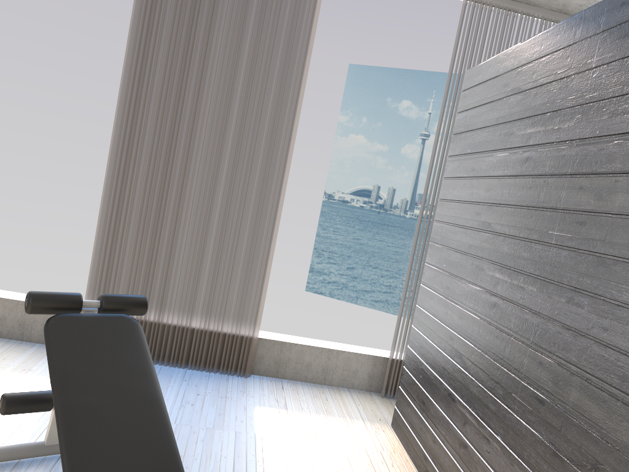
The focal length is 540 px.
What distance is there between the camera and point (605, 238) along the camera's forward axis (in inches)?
66.0

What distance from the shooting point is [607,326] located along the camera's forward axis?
5.25 ft

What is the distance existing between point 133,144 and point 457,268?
82.6 inches

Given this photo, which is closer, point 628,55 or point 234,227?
point 628,55

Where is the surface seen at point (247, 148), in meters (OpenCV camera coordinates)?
(-0.43, -0.56, 3.48)

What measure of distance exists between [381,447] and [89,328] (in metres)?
1.75

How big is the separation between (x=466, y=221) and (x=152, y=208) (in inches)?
76.0

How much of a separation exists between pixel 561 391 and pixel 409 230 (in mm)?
31368

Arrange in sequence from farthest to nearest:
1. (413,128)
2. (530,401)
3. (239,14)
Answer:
1. (413,128)
2. (239,14)
3. (530,401)

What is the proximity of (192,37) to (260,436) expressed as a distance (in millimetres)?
2377

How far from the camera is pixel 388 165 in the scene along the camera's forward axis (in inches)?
1308

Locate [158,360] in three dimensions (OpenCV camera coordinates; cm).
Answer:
(-102, 81, 356)

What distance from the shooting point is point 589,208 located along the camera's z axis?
5.84 ft

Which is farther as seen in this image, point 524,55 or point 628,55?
point 524,55

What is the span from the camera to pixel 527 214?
2165 mm

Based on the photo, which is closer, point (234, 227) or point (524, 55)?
point (524, 55)

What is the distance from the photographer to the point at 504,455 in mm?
2013

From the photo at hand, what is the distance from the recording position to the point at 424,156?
1276 inches

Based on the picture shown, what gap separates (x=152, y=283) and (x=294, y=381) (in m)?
1.16

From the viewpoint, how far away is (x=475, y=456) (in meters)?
2.22

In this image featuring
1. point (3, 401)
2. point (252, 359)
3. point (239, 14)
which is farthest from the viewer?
point (252, 359)

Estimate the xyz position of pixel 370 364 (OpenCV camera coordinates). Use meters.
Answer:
(0.39, 0.90, 3.80)

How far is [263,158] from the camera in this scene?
3.50m
